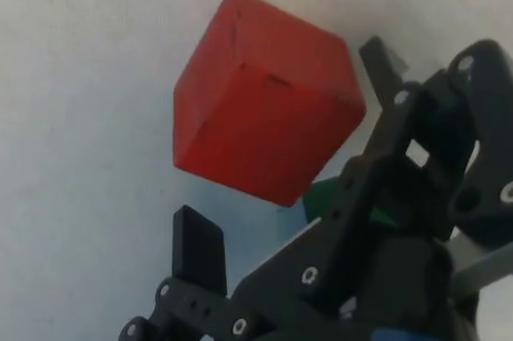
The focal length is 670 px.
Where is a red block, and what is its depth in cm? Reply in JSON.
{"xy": [269, 101], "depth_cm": 21.7}
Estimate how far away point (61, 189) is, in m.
0.31
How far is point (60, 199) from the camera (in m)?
0.31
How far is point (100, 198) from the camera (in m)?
0.31
